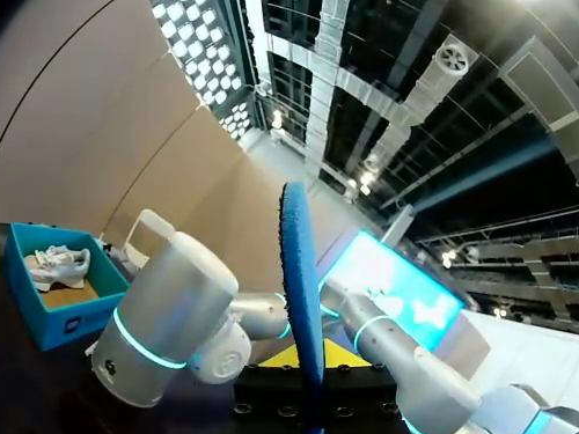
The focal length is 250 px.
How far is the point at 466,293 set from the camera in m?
7.766

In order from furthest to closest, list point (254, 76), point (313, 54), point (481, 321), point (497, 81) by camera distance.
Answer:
1. point (254, 76)
2. point (313, 54)
3. point (497, 81)
4. point (481, 321)

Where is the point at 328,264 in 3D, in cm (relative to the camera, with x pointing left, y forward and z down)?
(-36.0, 223.8, 44.2)

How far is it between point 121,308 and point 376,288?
1766mm

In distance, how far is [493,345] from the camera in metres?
1.857

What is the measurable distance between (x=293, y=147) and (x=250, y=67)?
3783mm

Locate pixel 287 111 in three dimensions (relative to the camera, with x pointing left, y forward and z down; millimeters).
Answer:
(139, 8106, -3726)

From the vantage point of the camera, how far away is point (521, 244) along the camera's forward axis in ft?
14.874

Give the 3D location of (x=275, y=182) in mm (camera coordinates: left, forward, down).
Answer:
(158, 2612, -373)

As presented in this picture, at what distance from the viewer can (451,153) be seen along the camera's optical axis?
5000 mm

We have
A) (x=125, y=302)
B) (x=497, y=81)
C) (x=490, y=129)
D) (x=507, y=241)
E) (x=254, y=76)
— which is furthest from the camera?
(x=254, y=76)

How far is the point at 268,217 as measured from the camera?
250.0 centimetres

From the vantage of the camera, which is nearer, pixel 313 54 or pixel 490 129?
pixel 490 129

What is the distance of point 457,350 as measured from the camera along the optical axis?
1751mm

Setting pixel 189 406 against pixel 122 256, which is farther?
pixel 122 256

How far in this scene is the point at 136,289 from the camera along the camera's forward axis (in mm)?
190

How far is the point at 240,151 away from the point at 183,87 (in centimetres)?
103.3

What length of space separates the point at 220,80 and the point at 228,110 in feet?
4.385

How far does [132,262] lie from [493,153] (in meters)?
6.328

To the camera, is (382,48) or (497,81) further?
(382,48)

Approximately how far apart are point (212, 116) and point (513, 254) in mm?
8060

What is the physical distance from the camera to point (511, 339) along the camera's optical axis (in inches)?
66.27

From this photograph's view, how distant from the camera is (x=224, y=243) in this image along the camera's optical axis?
2.486 metres
